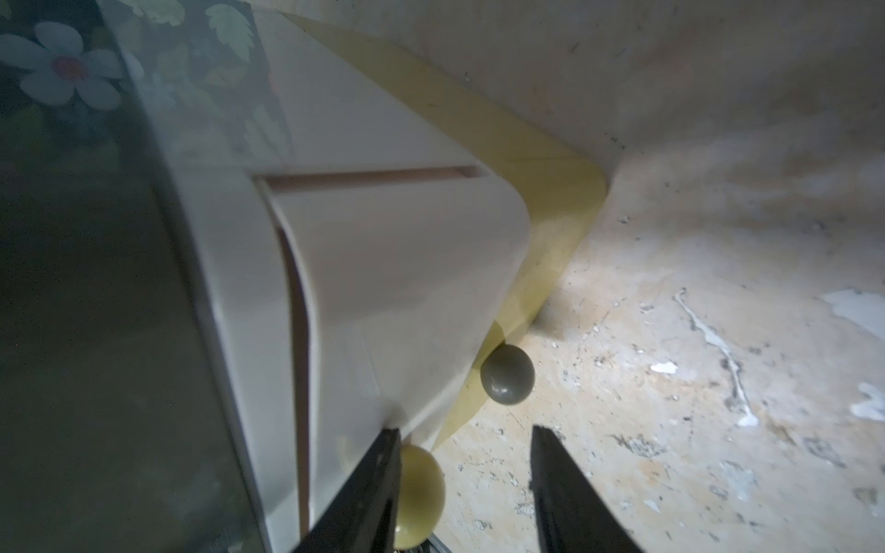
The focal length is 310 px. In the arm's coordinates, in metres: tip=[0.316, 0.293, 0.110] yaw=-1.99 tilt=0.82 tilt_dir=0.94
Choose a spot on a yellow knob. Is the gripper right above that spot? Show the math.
Yellow knob: at (421, 494)
Where the gripper would land: (599, 332)
Error right in the image ≈ -0.008 m
Error up in the image ≈ -0.019 m
Image right, in the arm's axes = (cos(yaw), sin(yaw)) = (cos(-1.99), sin(-1.99)) = (-0.407, -0.913)
Image up, in the arm's axes = (-sin(yaw), cos(yaw)) = (0.913, -0.407)
Move = error right * image right + error up * image up = -0.008 * (-0.407, -0.913) + (-0.019) * (0.913, -0.407) = (-0.014, 0.015) m
Target = tip + move = (0.316, 0.293) + (-0.014, 0.015) = (0.302, 0.308) m
Length of the move = sqrt((-0.014)^2 + 0.015^2) = 0.021 m
Lined up (within 0.02 m)? 0.021 >= 0.02, so no
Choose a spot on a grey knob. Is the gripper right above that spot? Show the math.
Grey knob: at (508, 374)
Where the gripper would land: (599, 332)
Error right in the image ≈ -0.023 m
Error up in the image ≈ -0.015 m
Image right, in the arm's axes = (cos(yaw), sin(yaw)) = (cos(-1.99), sin(-1.99)) = (-0.407, -0.913)
Image up, in the arm's axes = (-sin(yaw), cos(yaw)) = (0.913, -0.407)
Move = error right * image right + error up * image up = -0.023 * (-0.407, -0.913) + (-0.015) * (0.913, -0.407) = (-0.004, 0.027) m
Target = tip + move = (0.316, 0.293) + (-0.004, 0.027) = (0.312, 0.320) m
Length of the move = sqrt((-0.004)^2 + 0.027^2) = 0.027 m
Lined up (within 0.02 m)? 0.027 >= 0.02, so no
